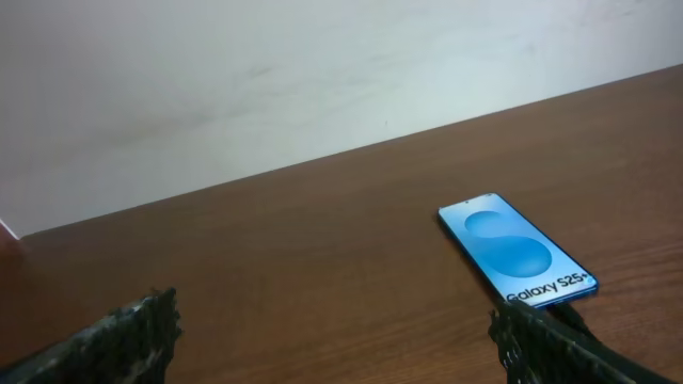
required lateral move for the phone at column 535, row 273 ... Right
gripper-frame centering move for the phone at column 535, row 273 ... 166 mm to the right and 120 mm down
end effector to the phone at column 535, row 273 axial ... 165 mm
